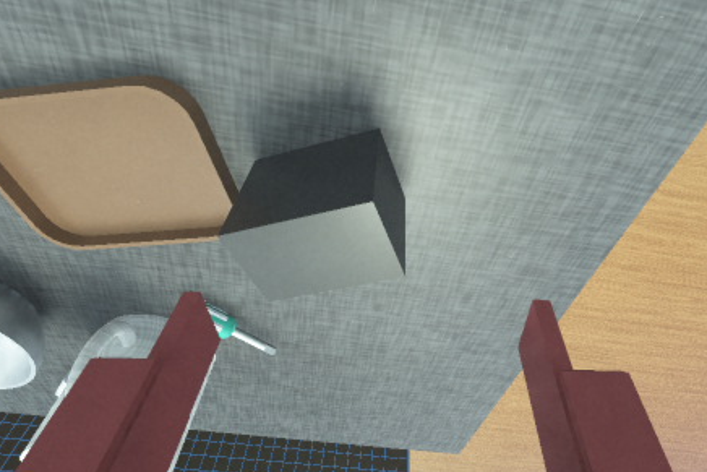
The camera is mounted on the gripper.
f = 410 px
The straight-line distance between the gripper tips and the tray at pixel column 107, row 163 is 19.2 cm.
Aligning the TCP with the screwdriver requires a shift to the left.
The lateral offset of the block from the gripper fingertips is 2.5 cm to the left.
The forward distance from the fingertips along the tool axis to the screwdriver is 10.8 cm.
Only counting the approach direction, the block is forward of the fingertip plane by 5.8 cm.
The Euclidean distance from the gripper fingertips to the spot at pixel column 148, row 54 is 16.4 cm.
